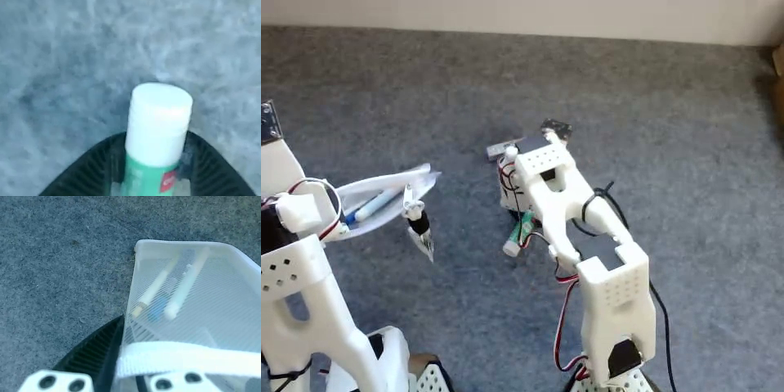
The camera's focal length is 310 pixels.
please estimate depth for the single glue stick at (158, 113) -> 9.5 cm
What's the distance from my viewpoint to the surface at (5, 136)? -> 12.1 cm
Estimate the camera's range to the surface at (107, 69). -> 10.5 cm
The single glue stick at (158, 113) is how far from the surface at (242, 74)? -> 3.4 cm
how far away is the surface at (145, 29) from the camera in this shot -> 9.8 cm
